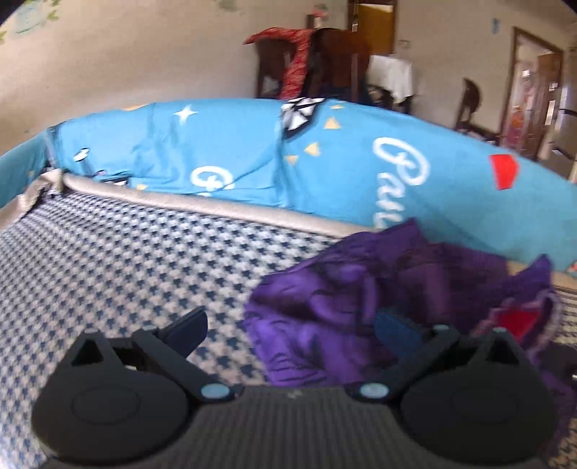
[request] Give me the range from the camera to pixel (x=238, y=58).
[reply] It's 141.7 cm away.
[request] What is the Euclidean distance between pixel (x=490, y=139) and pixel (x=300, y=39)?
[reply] Looks like 179.3 cm.
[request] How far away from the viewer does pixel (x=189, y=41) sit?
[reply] Maybe 108.3 cm.
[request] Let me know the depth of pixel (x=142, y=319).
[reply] About 26.2 cm.
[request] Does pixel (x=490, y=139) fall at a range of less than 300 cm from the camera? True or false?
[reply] True.
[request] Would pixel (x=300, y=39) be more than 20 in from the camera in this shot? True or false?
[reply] True.
